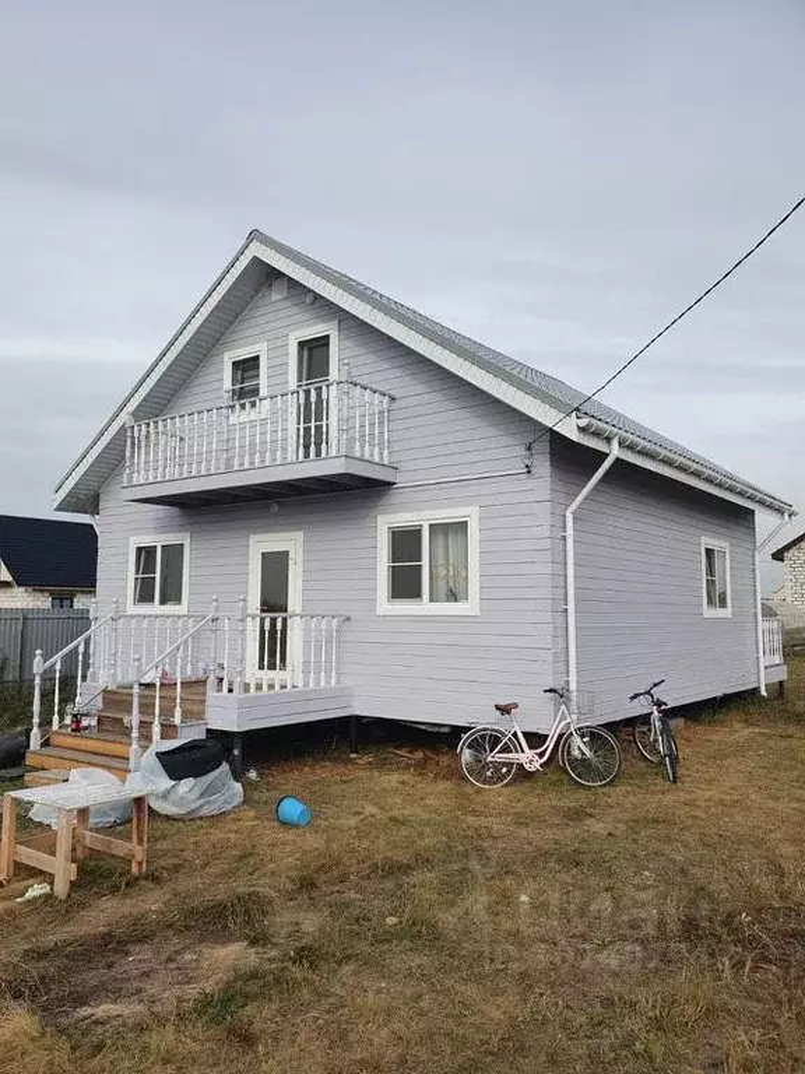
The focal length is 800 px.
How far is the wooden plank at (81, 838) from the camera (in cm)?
606.6
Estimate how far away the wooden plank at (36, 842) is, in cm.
610.5
